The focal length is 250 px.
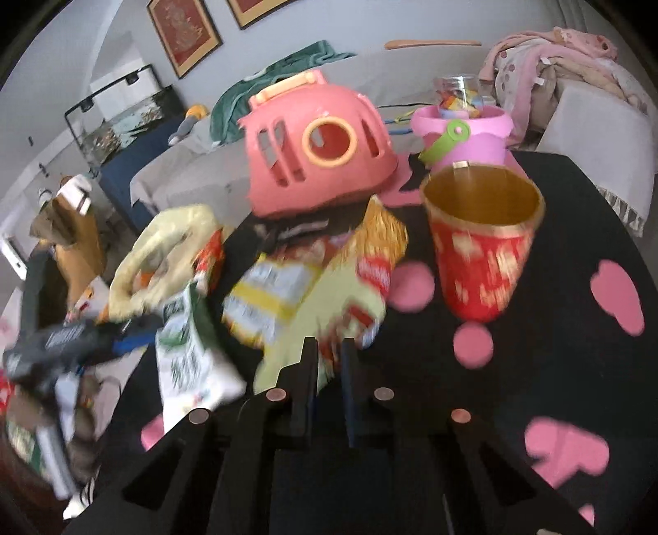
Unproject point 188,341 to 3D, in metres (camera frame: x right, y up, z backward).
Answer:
(-0.112, -0.050, -0.177)

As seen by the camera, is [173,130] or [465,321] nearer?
[465,321]

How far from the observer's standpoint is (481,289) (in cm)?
11.9

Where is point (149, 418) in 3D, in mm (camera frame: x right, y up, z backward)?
(-171, -134, -171)

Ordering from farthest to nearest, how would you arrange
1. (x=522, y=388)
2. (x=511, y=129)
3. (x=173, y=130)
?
(x=173, y=130)
(x=511, y=129)
(x=522, y=388)

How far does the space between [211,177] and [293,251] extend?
39.96 inches

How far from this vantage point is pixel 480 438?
5.3 cm

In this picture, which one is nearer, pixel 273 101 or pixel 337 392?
pixel 337 392

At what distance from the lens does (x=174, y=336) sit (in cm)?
18.5

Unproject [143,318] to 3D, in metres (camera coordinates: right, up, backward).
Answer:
(-0.151, -0.032, -0.166)

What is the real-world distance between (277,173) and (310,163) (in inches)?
1.70

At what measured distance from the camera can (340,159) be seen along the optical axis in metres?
0.245

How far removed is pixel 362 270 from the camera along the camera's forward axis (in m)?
0.152

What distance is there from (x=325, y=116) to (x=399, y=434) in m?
0.266

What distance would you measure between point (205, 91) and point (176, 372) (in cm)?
227.3

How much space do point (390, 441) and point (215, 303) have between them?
239 mm

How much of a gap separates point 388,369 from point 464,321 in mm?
59

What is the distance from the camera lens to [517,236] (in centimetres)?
8.5

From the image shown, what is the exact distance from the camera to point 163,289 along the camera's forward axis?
29.1 centimetres

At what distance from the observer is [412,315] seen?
6.55 inches

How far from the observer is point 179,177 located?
133.9 centimetres

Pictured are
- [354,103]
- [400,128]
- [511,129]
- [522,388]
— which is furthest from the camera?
[400,128]

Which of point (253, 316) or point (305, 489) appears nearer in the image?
point (305, 489)
